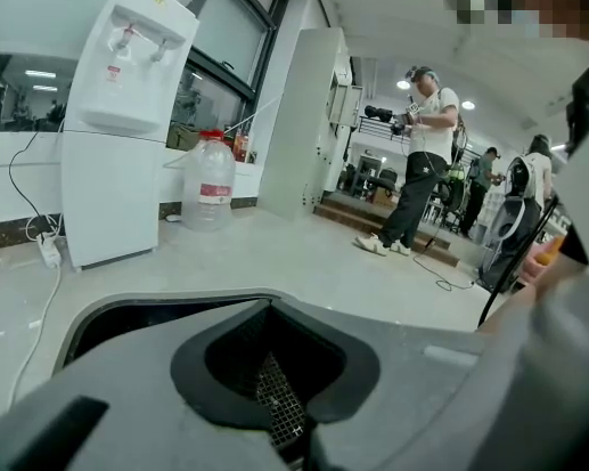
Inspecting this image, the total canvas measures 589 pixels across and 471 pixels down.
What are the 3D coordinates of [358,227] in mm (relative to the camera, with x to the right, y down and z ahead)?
(721, -82, 1928)

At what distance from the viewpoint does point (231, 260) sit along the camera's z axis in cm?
66.3

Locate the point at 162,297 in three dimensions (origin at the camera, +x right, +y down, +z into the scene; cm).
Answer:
(-15.0, 7.7, 16.3)

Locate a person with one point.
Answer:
(423,156)

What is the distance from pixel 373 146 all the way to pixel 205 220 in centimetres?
792.1

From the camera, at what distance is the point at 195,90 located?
34.45 inches

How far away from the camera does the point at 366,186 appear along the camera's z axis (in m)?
2.838

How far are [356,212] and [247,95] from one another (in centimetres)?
182.4

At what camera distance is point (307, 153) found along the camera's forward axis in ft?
4.338

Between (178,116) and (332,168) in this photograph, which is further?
(332,168)

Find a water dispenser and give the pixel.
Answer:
(121, 122)

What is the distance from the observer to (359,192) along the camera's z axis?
3.013 meters

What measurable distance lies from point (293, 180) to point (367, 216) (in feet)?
3.985

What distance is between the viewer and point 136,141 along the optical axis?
30.6 cm

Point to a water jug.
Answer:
(204, 181)

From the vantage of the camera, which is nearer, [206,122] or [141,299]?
[141,299]

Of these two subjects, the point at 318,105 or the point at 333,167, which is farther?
the point at 333,167

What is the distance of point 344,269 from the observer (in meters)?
0.884

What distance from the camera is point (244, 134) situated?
4.073ft

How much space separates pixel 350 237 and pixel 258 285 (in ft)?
3.660
